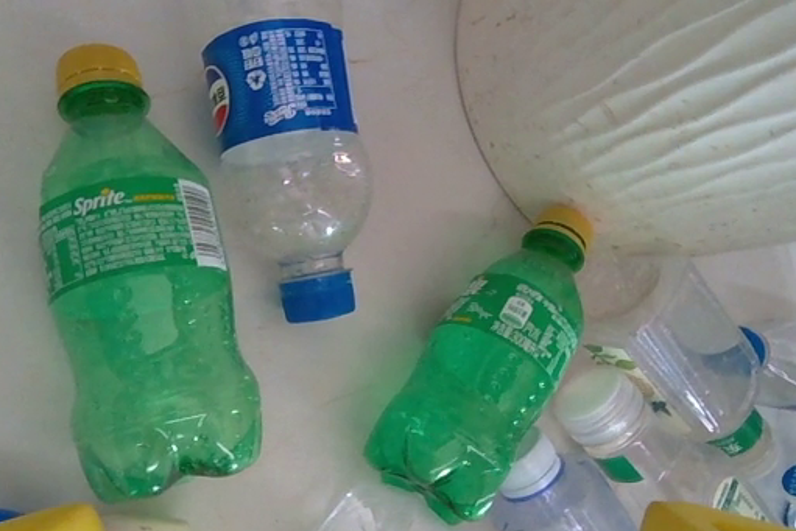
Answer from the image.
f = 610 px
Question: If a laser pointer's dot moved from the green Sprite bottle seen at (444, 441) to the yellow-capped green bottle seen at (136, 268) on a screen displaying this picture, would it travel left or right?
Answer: left

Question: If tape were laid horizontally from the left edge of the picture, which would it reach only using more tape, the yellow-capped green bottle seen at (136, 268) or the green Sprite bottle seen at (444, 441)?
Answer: the green Sprite bottle

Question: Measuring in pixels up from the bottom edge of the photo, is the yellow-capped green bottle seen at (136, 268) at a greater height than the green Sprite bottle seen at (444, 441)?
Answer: yes

